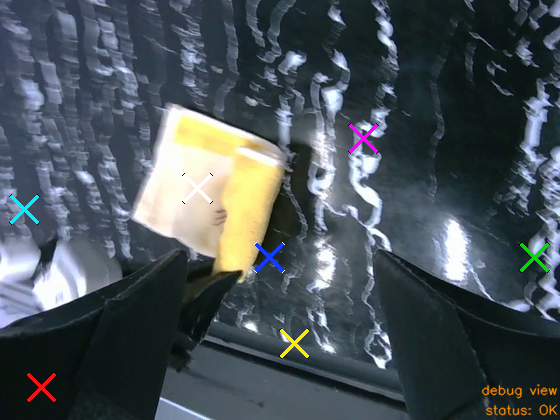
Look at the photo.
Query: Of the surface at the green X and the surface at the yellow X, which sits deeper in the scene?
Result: the surface at the yellow X
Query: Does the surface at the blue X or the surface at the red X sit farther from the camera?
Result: the surface at the blue X
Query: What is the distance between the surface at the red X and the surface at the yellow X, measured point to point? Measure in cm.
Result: 34.1 centimetres
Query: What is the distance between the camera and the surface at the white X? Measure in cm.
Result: 36.1 centimetres
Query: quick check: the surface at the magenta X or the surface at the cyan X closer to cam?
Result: the surface at the magenta X
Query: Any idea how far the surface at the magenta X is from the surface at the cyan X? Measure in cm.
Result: 58.4 centimetres
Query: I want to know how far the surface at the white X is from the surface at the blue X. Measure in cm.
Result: 10.6 centimetres
